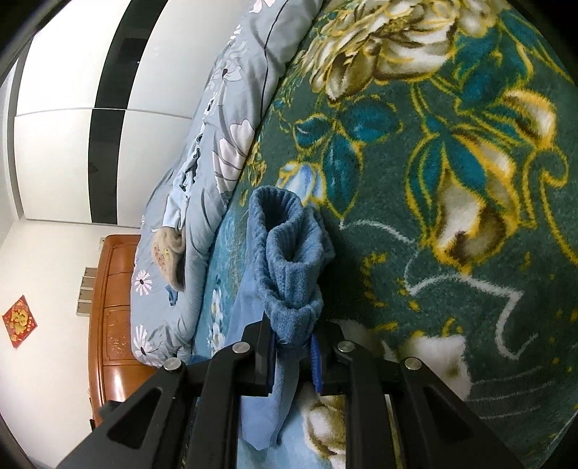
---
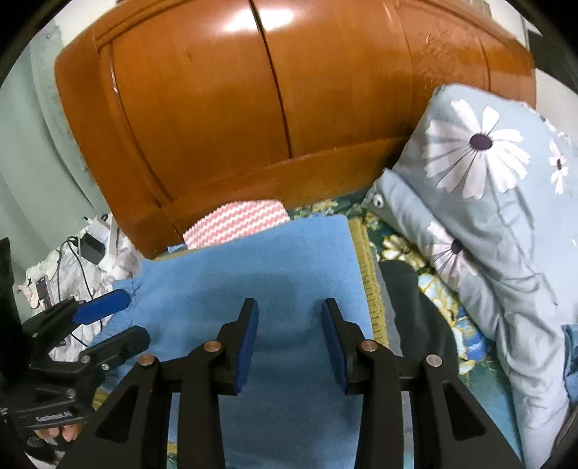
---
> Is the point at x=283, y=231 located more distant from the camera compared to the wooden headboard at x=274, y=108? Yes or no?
No
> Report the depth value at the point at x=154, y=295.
It's 157 mm away.
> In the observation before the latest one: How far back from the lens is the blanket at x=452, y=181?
About 77 mm.
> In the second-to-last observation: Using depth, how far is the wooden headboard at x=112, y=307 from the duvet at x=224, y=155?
roughly 1290 mm
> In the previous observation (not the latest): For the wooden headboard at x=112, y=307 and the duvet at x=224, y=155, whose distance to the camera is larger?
The more distant is the wooden headboard.
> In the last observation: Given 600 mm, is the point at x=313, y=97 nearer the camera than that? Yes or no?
Yes
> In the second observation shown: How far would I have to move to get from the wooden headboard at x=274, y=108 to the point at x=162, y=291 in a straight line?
Somewhere around 337 mm.
